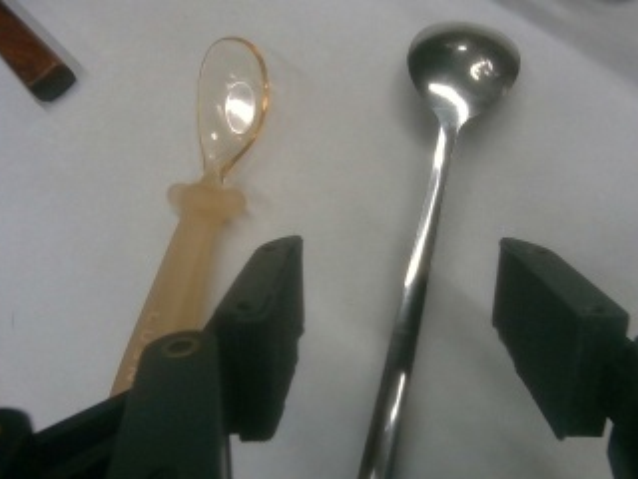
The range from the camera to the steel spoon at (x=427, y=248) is 0.134 m.
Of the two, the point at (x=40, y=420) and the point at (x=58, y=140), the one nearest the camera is the point at (x=40, y=420).
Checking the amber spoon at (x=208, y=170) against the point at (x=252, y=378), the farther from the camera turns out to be the amber spoon at (x=208, y=170).
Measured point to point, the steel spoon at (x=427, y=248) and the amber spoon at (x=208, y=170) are 0.077 m apart.
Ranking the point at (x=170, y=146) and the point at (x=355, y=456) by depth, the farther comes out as the point at (x=170, y=146).
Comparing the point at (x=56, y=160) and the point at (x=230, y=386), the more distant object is the point at (x=56, y=160).
